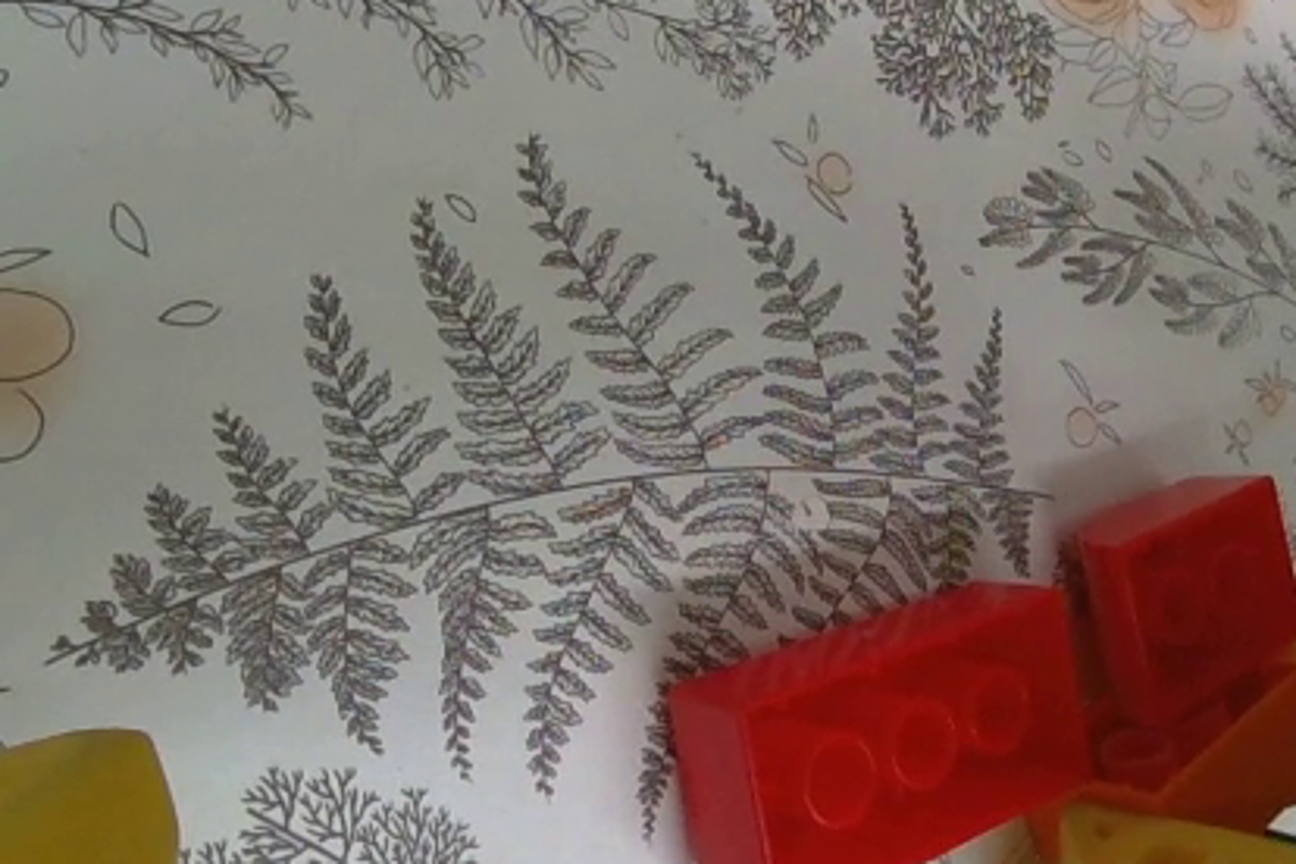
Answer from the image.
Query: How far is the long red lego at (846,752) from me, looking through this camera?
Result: 17.2cm
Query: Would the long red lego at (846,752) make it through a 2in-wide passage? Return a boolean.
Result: True
